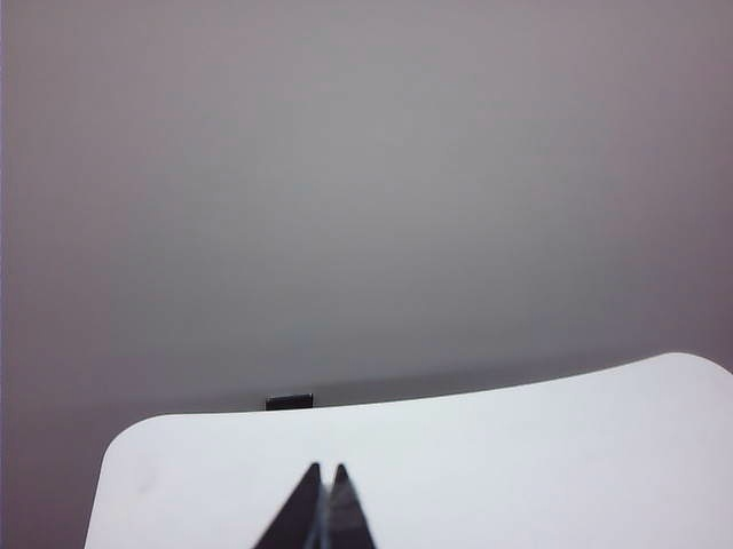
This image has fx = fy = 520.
<question>How far apart are pixel (375, 162) and pixel (375, 273) in real space, point to point? Answer in m. Use a full sentence.</question>
<answer>A straight line from pixel (375, 162) to pixel (375, 273) would be 0.184 m long.</answer>
<question>Tell me the distance from the viewpoint to pixel (29, 467). Answer in m. Use a full sentence.</question>
<answer>From the look of it, pixel (29, 467) is 0.872 m from the camera.</answer>
<question>does pixel (201, 187) exceed 0.49 m in distance from the camera
(yes/no)</question>
<answer>Yes</answer>
<question>What is the depth value of pixel (715, 277)? Answer in m. Tell me briefly.</question>
<answer>The picture puts pixel (715, 277) at a depth of 1.028 m.</answer>
<question>From where this photo was taken, how far away is pixel (375, 273)? Answer in m. Use a full sentence.</question>
<answer>From the viewpoint of this photo, pixel (375, 273) is 0.841 m away.</answer>
<question>Depth estimate for pixel (620, 531), please. Answer in m. Use a full sentence.</question>
<answer>The estimated depth of pixel (620, 531) from the camera is 0.434 m.</answer>
